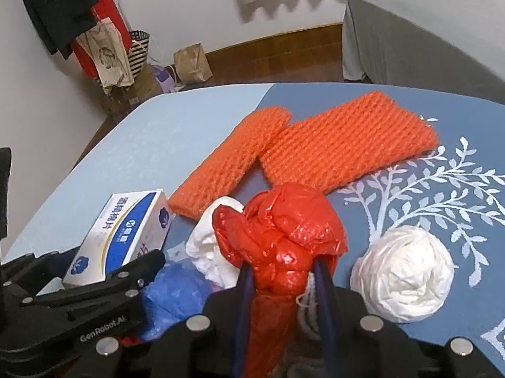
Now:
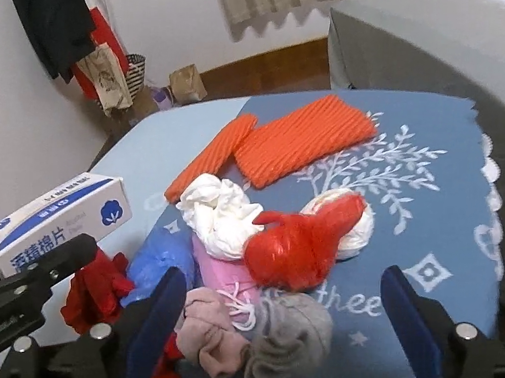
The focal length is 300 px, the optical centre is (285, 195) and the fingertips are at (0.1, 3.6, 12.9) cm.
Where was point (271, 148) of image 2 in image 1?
[311, 155]
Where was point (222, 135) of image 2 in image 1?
[244, 131]
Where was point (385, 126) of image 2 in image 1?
[442, 137]
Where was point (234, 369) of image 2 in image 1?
out of view
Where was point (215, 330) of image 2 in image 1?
out of view
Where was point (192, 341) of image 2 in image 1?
out of view
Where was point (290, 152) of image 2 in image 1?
[336, 163]
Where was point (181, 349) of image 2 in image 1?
out of view
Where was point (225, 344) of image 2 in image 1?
out of view
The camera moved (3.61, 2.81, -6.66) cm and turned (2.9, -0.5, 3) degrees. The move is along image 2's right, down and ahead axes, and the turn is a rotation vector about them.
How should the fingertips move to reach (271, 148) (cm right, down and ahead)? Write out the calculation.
Same point in image 1: (311, 155)
Lens distortion: small
With the camera's turn undone = (311, 155) rotated by (-2.9, 0.5, -3) degrees = (312, 169)
Shift in x = 312 - 271 = 41 px
Pixels from centre = 312 - 285 = 27 px
Depth = (focal length * move right - pixels from centre * move ahead) / shift = (300 * 3.61 - 27 * (-6.66)) / 41 = (1083 - (-179.82)) / 41 = 1262.82 / 41 = 30.8 cm
Right of the camera = (x - centre x) * depth / focal length = (271 - 285) * 30.8 / 300 = -1.4 cm
Down from the camera = (y - centre y) * depth / focal length = (148 - 195) * 30.8 / 300 = -4.8 cm
From the fingertips = (right, down, depth) - fingertips = (-1.4, -4.8, 30.8) - (0.1, 3.6, 12.9) = (-1.5, -8.4, 17.9) cm
Between the fingers? no
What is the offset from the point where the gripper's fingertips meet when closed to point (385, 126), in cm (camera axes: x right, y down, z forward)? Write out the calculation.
Same point in image 1: (442, 137)
Lens distortion: too large to triangulate
Estimated depth: about 32.4 cm
Right of the camera: about 11.5 cm
Down from the camera: about -7.9 cm
From the fingertips = (right, down, depth) - fingertips = (11.5, -7.9, 32.4) - (0.1, 3.6, 12.9) = (11.4, -11.5, 19.5) cm
Between the fingers? no
